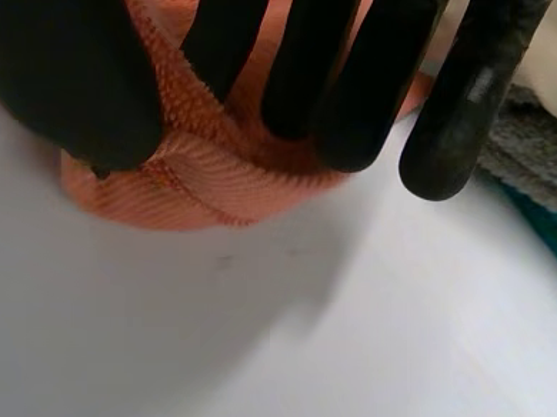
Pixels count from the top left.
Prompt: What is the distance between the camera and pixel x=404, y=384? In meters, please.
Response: 0.168 meters

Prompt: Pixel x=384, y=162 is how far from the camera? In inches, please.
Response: 8.7 inches

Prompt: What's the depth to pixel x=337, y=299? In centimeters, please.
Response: 17.0 centimeters

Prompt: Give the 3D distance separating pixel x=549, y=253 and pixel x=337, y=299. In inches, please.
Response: 5.6 inches

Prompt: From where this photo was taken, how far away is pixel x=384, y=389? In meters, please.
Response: 0.163 meters

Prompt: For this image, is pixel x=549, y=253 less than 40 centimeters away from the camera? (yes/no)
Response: yes

